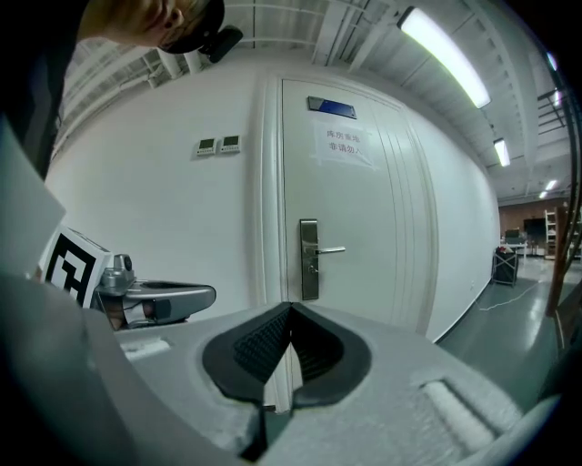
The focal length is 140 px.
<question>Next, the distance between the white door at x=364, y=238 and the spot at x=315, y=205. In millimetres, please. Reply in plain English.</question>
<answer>Straight line: 263 mm.</answer>
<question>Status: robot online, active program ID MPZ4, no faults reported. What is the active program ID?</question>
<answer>MPZ4</answer>
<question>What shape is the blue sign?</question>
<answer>A flat rectangle</answer>
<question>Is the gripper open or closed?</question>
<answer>The gripper is slightly open.</answer>
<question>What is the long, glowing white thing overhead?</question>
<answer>It is a ceiling light.</answer>
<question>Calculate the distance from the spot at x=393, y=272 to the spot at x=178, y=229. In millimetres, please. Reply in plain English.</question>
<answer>That's roughly 980 mm.</answer>
